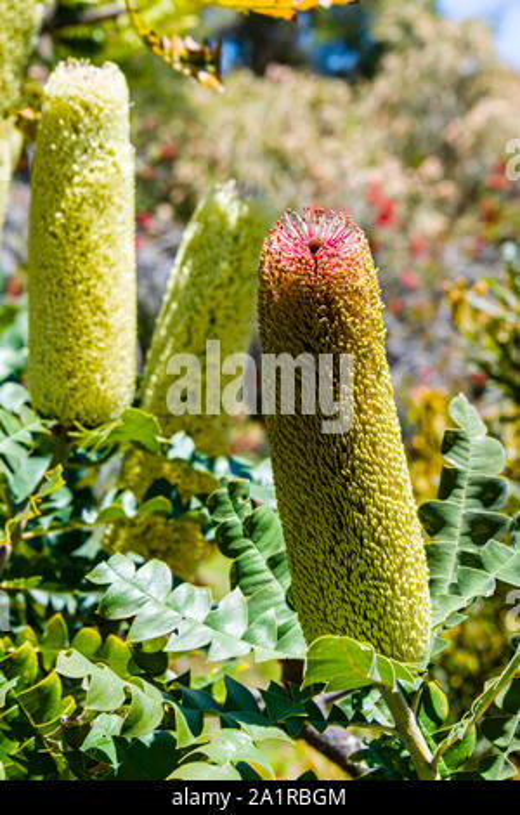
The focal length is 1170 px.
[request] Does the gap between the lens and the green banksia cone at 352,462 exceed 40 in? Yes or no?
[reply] no
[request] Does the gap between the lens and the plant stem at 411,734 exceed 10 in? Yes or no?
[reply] yes
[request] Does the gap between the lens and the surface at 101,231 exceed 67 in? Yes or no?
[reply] no
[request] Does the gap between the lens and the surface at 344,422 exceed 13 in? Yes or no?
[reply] yes
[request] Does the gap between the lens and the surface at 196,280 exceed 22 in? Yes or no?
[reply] yes
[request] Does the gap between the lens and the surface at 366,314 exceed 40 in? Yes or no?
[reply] no
